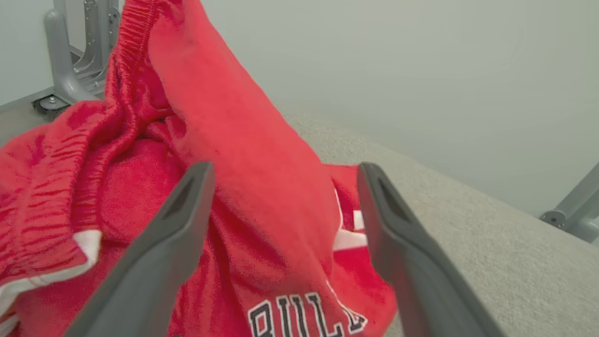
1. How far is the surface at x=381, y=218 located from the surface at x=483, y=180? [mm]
614 millimeters
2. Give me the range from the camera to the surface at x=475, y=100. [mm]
567 millimeters
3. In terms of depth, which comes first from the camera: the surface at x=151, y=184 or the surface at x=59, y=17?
the surface at x=151, y=184
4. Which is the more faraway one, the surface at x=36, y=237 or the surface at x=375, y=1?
the surface at x=375, y=1
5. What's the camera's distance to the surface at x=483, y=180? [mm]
631 millimeters
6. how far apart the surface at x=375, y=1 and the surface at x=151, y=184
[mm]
482 millimeters
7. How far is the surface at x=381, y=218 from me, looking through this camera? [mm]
90 millimeters
